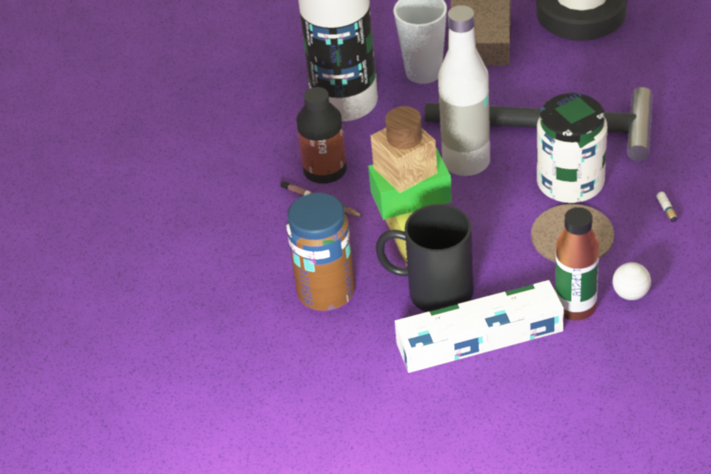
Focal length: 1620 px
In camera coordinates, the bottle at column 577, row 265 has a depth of 1.8 m.
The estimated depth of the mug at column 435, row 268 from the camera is 1.8 m.
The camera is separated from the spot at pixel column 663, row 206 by 2.0 m.
